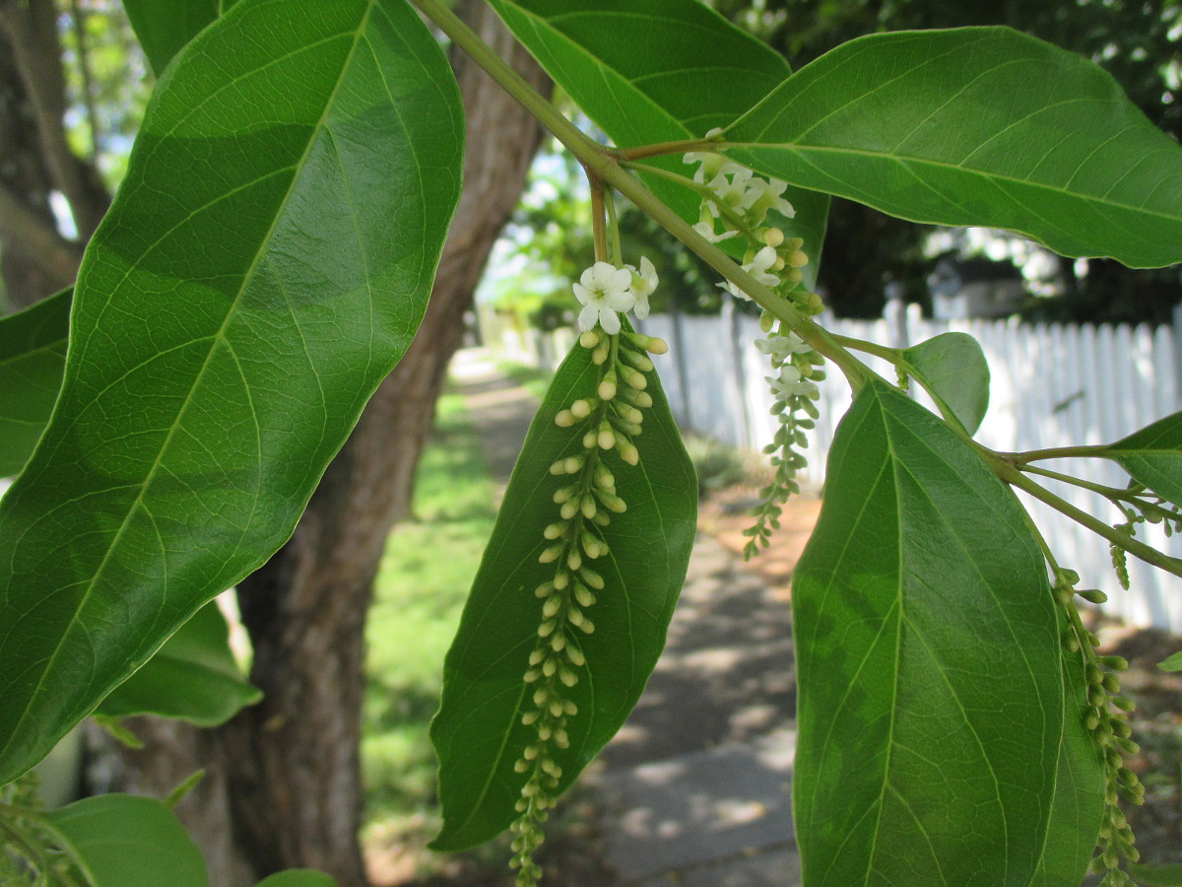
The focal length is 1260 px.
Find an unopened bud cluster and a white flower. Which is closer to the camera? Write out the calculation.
Unopened bud cluster: pixel (791, 427), depth: about 30.7 cm
White flower: pixel (604, 296), depth: about 25.2 cm
Compare the depths: 25.2 < 30.7
Closer: white flower
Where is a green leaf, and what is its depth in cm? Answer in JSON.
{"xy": [516, 611], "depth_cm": 27.0}
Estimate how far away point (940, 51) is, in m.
0.252
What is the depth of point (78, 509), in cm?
22.4
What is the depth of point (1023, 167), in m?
0.257
